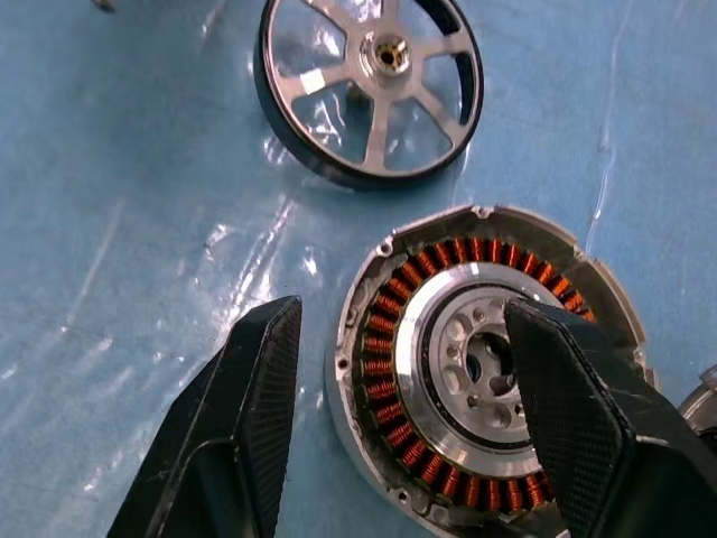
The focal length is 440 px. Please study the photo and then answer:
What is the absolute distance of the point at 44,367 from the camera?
0.132 metres

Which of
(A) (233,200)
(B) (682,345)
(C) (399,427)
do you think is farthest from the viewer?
(B) (682,345)

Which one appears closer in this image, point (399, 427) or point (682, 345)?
point (399, 427)

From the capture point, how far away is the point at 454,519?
0.395 ft

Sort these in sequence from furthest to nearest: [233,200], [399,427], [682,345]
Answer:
[682,345] → [233,200] → [399,427]

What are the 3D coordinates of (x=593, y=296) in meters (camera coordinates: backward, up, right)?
(-0.148, -0.008, 0.080)

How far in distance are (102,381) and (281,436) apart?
3.45 inches

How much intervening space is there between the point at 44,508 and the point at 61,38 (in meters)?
0.157

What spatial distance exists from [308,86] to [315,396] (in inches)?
4.22

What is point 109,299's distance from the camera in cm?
14.1

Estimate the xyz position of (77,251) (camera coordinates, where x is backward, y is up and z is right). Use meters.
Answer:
(-0.143, 0.006, -0.090)

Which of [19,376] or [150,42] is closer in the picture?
[19,376]

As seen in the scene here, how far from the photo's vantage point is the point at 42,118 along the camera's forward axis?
15.1cm

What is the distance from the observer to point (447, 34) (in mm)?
179

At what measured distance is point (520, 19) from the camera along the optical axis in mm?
225

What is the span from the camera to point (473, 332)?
5.30 inches

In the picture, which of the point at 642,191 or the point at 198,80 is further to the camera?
the point at 642,191

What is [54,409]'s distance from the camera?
0.130m

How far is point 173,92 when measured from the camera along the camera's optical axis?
0.538 ft

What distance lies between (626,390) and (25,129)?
0.607 ft

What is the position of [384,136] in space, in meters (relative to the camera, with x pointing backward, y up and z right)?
(-0.164, 0.050, 0.011)

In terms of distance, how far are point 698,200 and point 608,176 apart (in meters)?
0.055

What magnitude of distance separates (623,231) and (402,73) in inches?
5.04
